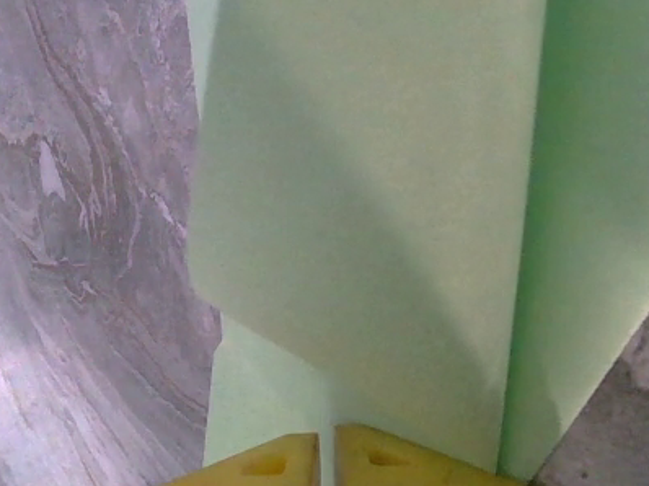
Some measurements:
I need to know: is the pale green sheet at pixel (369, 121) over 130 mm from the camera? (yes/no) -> No
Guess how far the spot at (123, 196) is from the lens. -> Around 150 mm
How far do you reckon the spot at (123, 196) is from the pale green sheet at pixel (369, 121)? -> Around 92 mm
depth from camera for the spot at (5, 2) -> Around 190 mm
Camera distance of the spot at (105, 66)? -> Around 141 mm
